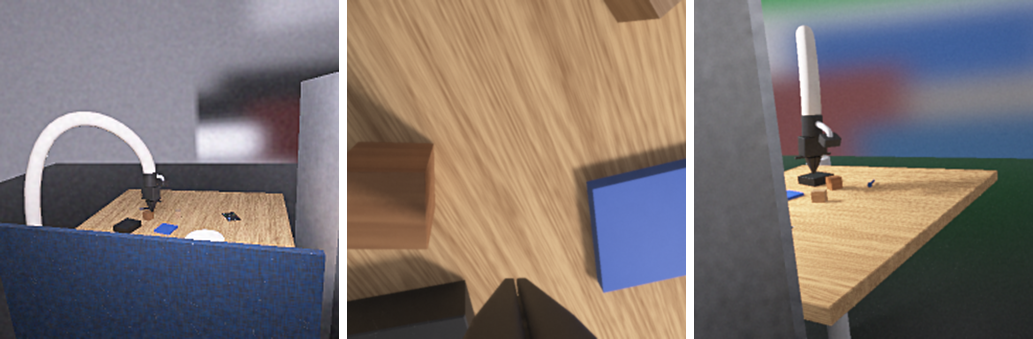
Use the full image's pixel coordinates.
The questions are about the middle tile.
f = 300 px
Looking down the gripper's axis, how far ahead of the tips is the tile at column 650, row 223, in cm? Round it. 5 centimetres
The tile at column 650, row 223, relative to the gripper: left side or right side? right
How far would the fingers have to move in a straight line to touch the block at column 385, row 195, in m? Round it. 0.06 metres
